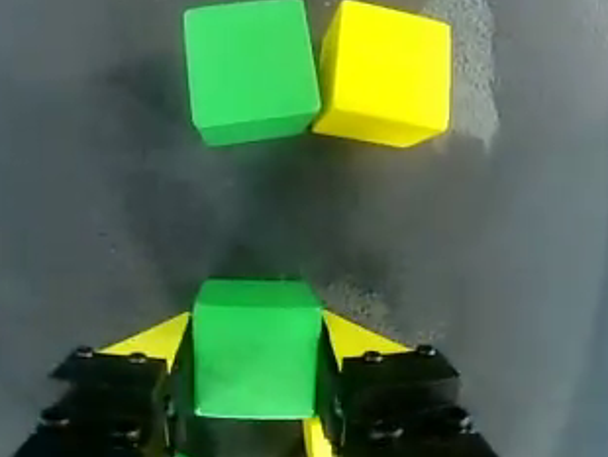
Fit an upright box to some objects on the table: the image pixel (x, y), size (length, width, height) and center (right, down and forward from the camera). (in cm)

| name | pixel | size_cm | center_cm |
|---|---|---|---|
| yellow cube | [385, 75] | [3.1, 3.0, 2.9] | [1.9, -3.6, 10.1] |

